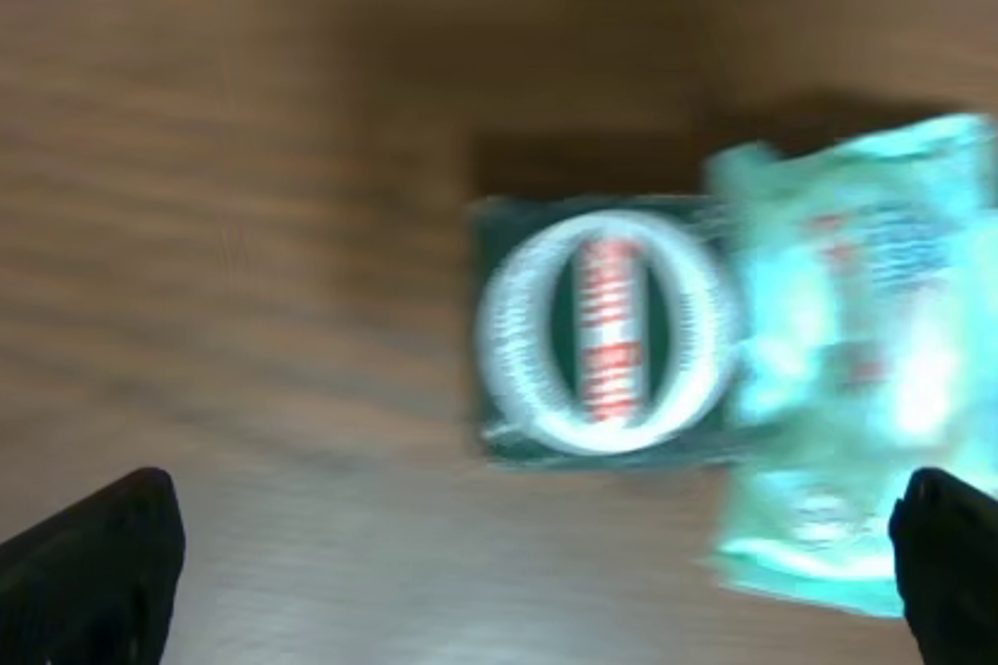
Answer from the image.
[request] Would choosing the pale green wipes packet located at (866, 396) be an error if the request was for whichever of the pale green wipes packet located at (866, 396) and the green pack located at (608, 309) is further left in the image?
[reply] Yes
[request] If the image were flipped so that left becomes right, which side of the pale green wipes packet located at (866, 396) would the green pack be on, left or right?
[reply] Right
